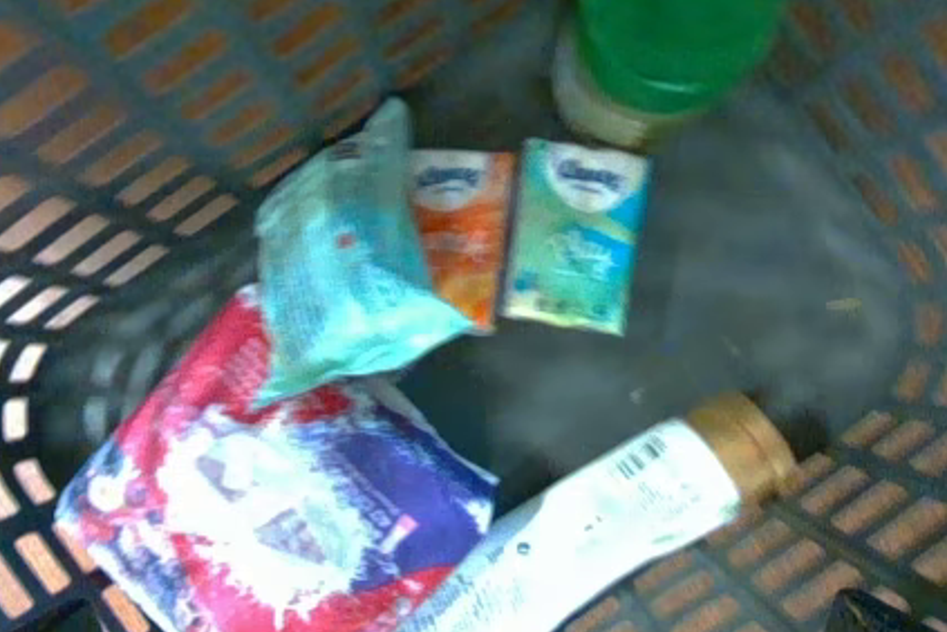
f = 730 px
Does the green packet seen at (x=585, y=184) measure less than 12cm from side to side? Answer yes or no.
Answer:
yes
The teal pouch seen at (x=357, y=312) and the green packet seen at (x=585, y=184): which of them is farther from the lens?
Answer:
green packet
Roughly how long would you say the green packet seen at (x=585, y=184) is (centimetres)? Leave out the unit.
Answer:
7.3
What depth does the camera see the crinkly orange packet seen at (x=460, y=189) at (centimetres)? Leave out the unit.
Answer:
30.0
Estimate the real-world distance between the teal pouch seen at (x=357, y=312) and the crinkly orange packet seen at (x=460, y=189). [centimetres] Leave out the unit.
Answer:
8.9
